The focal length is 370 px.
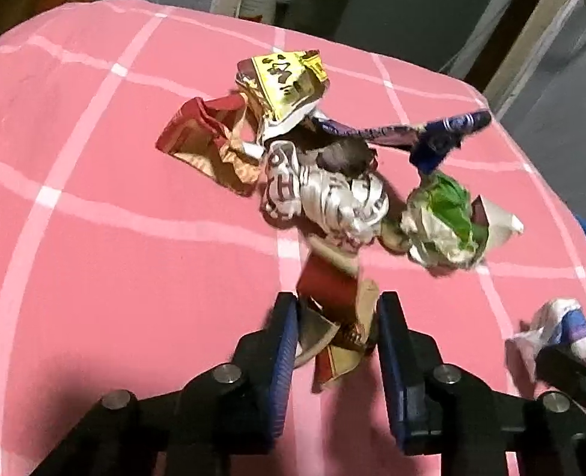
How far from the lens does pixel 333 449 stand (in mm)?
110

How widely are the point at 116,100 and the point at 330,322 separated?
0.159 meters

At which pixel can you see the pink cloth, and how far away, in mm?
[61, 285], 112 mm

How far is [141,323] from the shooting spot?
0.117m

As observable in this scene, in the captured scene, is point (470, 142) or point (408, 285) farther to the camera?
point (470, 142)

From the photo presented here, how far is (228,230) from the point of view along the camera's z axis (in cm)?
15.3

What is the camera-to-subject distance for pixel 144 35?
8.65 inches

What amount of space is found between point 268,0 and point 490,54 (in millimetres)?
957

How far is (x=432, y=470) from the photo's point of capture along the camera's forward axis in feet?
0.370

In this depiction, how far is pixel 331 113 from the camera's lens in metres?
0.249

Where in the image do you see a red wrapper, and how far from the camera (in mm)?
(331, 316), 117 mm

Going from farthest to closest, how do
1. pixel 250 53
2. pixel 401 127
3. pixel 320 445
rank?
pixel 250 53 → pixel 401 127 → pixel 320 445

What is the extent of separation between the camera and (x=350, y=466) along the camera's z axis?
10.8cm

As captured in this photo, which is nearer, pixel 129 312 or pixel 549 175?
pixel 129 312

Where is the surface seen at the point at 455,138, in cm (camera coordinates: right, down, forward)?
(6.6, -4.0, 13.7)

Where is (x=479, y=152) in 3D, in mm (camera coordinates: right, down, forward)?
(154, -70, 272)

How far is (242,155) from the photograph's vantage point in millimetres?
162

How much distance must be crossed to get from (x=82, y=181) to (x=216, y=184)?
63 millimetres

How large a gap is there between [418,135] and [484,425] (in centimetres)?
11.7
